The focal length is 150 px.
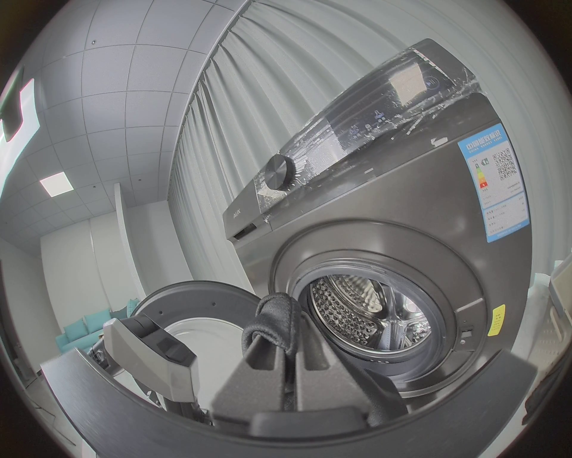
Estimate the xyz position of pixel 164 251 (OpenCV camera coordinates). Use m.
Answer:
(-3.010, 0.557, 3.179)

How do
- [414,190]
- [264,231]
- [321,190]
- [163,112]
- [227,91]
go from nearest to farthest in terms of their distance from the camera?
[414,190] < [321,190] < [264,231] < [227,91] < [163,112]

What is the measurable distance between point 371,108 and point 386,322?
26.63 inches

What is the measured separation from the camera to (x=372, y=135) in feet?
0.462

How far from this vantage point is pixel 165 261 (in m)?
3.136

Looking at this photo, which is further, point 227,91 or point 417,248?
point 227,91

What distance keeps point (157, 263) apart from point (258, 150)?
3.784 meters

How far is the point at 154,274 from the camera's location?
287.4cm

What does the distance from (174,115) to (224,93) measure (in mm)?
1313

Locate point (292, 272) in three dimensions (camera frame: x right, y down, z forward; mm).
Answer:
(12, 93, 323)

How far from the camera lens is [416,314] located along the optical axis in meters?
0.401

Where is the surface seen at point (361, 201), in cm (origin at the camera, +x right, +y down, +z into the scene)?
(9.4, -3.4, 18.0)

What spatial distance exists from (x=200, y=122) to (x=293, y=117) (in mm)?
1455

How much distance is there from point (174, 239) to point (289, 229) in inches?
168.03

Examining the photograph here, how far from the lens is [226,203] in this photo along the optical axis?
1388 mm

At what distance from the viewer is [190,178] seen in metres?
1.974

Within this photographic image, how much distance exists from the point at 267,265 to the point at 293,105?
86.9 centimetres

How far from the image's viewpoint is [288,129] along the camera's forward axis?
793 millimetres

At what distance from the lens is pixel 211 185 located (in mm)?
1522

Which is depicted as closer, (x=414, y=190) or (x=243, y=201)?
(x=414, y=190)

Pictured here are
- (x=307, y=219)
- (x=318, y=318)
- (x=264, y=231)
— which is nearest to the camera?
(x=307, y=219)

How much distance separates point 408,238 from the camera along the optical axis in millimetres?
156

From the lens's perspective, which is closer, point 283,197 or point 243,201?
point 283,197
